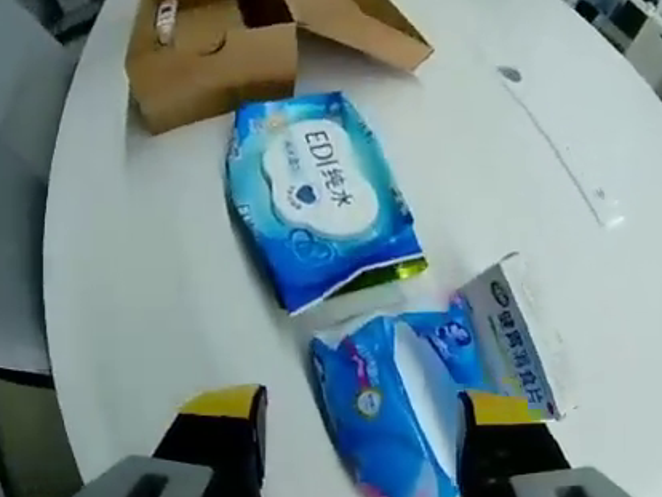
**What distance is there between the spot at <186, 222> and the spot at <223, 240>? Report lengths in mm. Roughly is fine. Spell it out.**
Thirty-seven millimetres.

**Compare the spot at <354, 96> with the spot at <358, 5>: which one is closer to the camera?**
The spot at <354, 96>.

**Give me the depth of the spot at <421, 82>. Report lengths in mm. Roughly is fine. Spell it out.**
Three hundred forty-nine millimetres.

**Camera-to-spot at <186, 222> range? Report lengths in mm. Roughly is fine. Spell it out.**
Two hundred fifty-eight millimetres.

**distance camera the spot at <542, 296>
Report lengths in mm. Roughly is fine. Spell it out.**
One hundred ninety millimetres.

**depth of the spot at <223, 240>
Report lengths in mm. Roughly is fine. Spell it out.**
Two hundred fifty-five millimetres.

